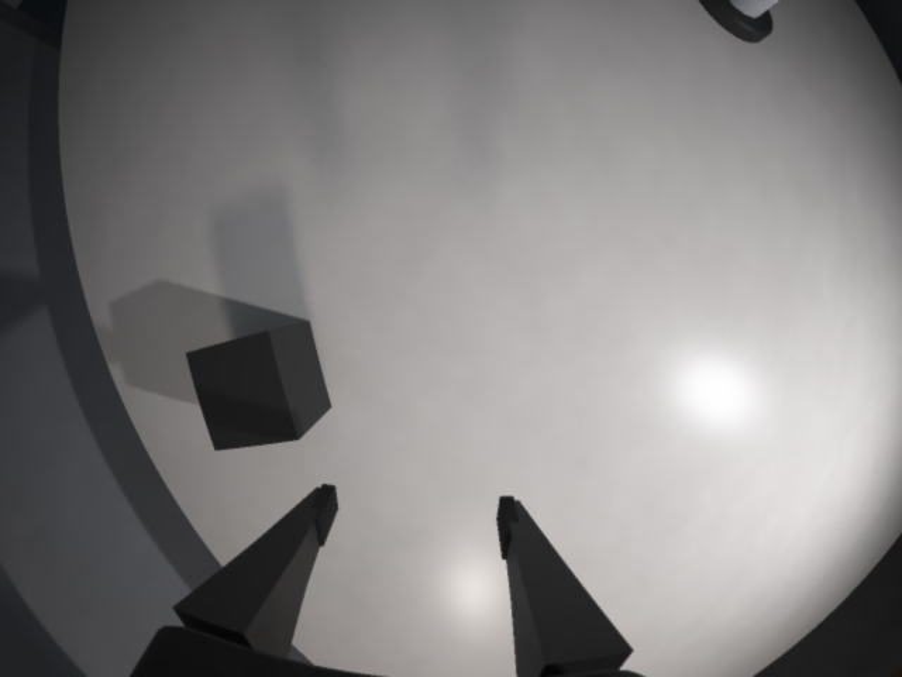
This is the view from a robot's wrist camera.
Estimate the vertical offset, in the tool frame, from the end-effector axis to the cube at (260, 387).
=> 3.1 centimeters up
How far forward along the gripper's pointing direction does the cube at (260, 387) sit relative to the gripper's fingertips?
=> 4.7 centimeters
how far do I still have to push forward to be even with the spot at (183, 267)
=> 11.5 centimeters
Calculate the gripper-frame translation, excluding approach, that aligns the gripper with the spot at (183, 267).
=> 18.6 centimeters left, 9.4 centimeters up
